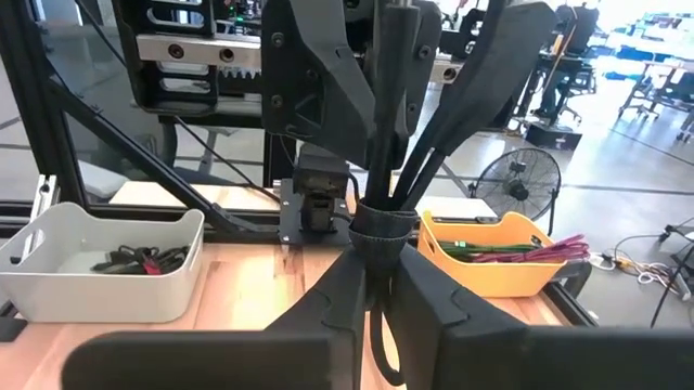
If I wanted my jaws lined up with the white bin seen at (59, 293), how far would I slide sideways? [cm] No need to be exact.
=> Roughly 31 centimeters to the left.
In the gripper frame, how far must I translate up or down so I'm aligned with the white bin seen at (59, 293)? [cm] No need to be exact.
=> Move 17 centimeters down.
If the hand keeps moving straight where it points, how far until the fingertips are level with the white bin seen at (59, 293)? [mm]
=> Approx. 210 millimeters.
